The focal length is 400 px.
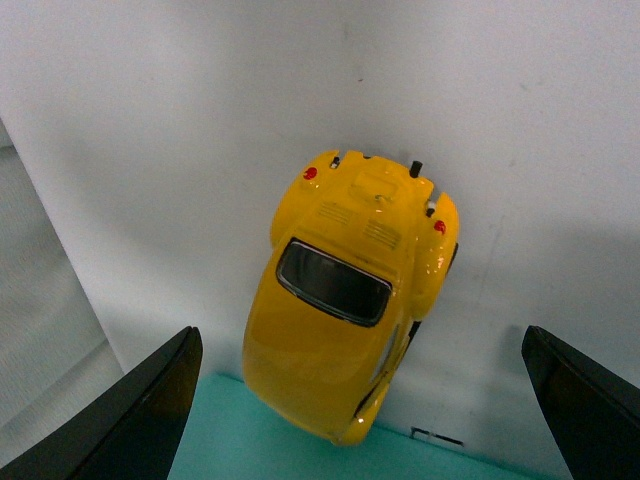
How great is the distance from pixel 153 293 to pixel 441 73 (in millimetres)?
146

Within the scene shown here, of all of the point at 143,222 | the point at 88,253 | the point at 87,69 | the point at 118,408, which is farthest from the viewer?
the point at 88,253

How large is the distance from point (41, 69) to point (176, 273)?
8.3cm

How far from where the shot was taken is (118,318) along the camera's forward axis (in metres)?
0.202

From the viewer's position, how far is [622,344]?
0.102 m

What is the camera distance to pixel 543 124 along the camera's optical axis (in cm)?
8.4

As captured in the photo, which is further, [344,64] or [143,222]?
[143,222]

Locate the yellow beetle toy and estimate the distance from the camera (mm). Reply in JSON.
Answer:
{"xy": [352, 294], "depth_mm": 80}

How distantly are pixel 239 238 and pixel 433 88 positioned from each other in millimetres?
77

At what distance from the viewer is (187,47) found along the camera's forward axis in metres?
0.107

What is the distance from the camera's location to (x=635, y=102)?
76 millimetres

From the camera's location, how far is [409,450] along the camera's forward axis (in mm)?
146

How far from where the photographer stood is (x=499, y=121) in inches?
3.41

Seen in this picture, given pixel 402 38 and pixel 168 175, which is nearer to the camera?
pixel 402 38

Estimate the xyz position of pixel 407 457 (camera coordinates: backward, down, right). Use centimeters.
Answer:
(-14.4, 7.7, 3.2)

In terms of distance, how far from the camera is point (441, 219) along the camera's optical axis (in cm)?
8.9

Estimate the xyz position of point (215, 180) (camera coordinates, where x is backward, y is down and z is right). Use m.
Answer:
(-0.127, -0.021, -0.033)

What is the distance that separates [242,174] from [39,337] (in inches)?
5.42
